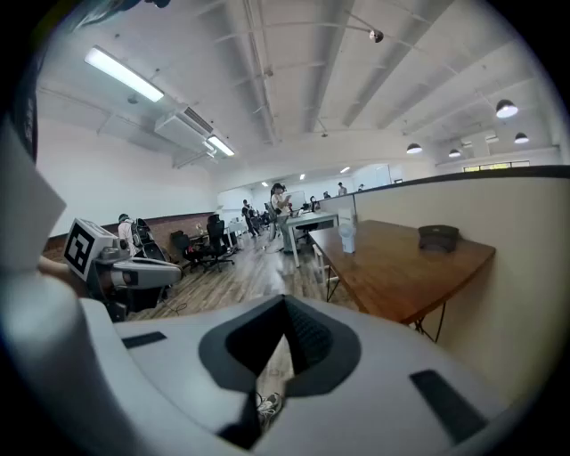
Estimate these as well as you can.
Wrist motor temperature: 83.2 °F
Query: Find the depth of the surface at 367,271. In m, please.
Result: 0.39m
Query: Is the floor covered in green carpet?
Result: No, it looks like wood planks.
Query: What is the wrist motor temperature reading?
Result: 83.2 °F
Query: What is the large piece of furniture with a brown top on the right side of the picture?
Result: A wooden table
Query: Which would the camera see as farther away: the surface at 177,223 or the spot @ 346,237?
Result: The surface at 177,223
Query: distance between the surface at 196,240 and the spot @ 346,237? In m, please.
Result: 4.06m
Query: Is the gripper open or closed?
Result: I can't tell for sure from this view.
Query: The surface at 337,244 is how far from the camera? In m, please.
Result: 0.69m
